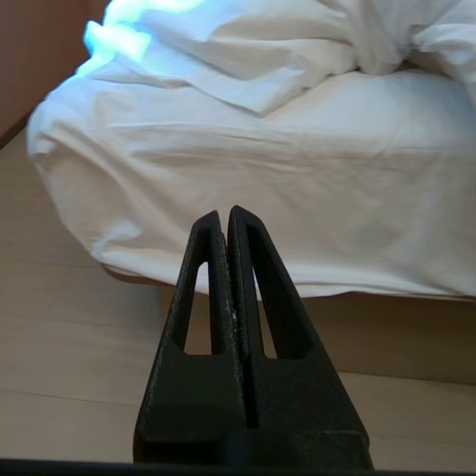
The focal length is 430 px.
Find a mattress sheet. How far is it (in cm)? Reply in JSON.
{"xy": [382, 188], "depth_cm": 56.6}
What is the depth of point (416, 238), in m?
0.593
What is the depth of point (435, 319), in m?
0.734
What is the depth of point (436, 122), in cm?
53.1
